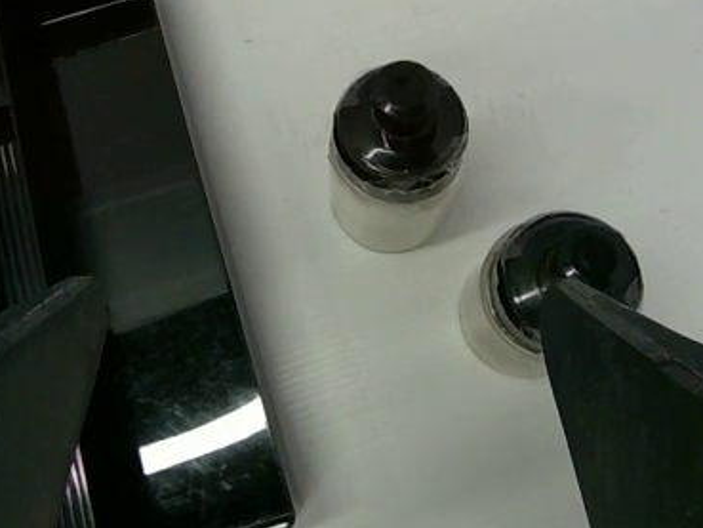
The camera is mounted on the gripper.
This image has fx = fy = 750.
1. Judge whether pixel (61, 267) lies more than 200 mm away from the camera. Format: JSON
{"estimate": true}
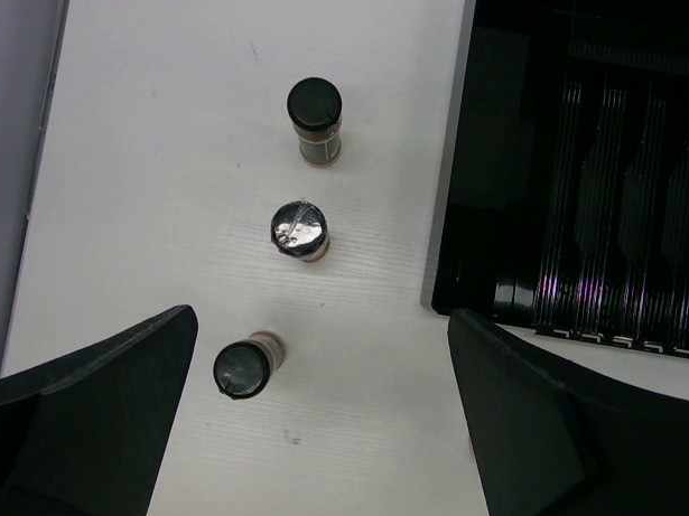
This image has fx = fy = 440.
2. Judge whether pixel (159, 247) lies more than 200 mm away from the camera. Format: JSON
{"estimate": true}
